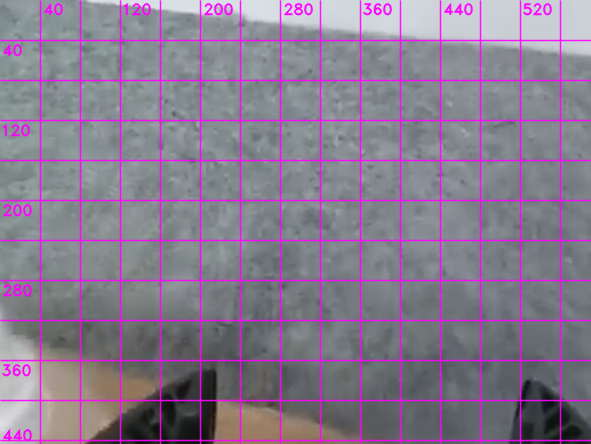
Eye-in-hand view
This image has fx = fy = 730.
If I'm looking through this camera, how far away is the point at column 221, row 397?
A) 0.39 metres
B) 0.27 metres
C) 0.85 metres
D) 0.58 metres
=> B
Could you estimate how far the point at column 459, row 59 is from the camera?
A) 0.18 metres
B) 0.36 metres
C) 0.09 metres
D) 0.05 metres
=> B
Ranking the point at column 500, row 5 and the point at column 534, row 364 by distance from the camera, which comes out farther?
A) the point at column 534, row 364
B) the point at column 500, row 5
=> B
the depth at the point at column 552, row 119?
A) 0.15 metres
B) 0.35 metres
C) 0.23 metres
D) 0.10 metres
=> B
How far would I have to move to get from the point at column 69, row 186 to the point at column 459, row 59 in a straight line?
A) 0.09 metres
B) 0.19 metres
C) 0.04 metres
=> B
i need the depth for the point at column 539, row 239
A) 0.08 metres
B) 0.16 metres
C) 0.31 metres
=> C
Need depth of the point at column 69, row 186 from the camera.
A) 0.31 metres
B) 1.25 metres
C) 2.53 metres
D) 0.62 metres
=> A
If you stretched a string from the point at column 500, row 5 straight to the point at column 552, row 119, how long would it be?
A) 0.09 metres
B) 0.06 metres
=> B
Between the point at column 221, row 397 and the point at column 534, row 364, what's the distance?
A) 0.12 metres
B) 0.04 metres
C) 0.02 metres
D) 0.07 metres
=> A
